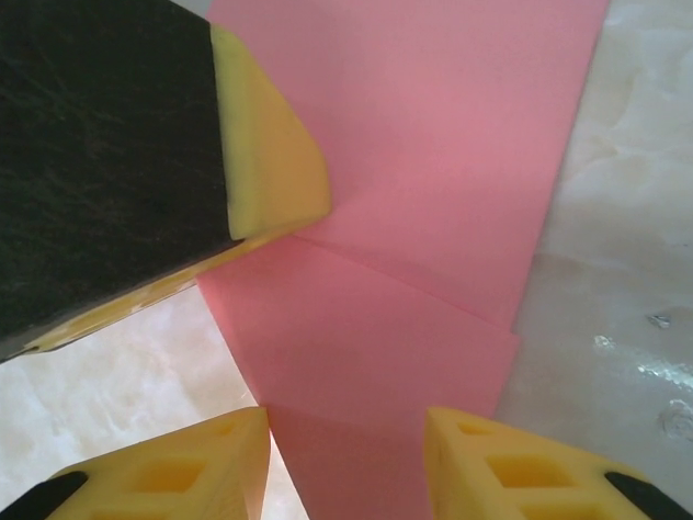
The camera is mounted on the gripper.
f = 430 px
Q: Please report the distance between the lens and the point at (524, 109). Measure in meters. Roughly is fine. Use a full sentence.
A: The point at (524, 109) lies at roughly 0.12 meters from the camera.
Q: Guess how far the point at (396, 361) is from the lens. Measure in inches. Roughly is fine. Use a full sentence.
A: Measured from the camera, the point at (396, 361) is 5 inches away.
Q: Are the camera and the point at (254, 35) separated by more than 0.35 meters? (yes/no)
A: No.
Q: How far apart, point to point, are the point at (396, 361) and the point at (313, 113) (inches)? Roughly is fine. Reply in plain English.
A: Straight-line distance, the point at (396, 361) to the point at (313, 113): 3 inches.
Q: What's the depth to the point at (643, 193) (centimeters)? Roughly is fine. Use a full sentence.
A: The distance from the camera to the point at (643, 193) is 11 centimeters.
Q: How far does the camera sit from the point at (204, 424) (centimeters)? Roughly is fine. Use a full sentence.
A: Relative to the camera, the point at (204, 424) sits at a depth of 8 centimeters.
